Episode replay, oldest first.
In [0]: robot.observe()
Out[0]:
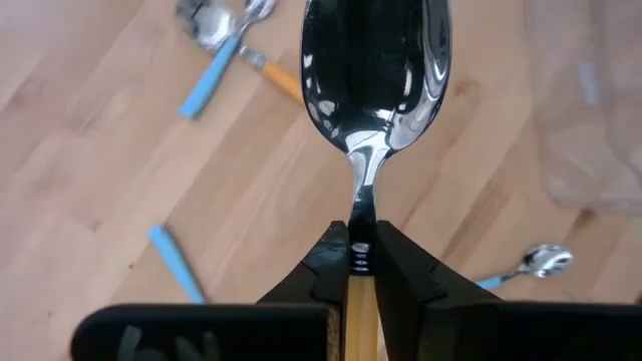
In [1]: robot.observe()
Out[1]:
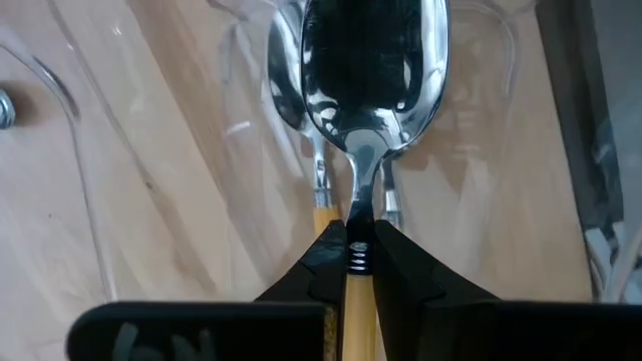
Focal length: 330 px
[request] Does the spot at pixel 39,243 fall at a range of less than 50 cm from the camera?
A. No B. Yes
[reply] B
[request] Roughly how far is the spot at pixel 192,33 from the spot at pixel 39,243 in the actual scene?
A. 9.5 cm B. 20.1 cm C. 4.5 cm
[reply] B
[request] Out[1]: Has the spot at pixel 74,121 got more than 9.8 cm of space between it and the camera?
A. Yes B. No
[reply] A
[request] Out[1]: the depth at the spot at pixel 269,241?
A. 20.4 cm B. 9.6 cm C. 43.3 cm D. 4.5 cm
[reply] A
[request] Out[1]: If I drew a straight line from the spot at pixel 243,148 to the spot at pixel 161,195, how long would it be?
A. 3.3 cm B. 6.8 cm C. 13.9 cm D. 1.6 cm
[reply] B
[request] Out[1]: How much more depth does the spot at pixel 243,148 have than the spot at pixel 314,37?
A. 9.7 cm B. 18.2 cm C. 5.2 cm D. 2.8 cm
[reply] A
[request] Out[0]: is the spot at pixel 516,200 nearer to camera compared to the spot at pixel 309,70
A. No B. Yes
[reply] A
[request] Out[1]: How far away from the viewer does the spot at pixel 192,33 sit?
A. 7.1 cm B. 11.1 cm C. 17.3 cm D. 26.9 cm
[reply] C
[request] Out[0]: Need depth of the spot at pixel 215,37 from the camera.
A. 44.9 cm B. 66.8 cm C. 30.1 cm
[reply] C
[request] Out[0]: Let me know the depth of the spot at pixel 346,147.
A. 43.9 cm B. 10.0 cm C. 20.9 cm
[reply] B
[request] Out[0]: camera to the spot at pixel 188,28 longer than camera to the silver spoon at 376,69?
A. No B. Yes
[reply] B
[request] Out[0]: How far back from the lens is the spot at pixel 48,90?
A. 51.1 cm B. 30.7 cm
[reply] B
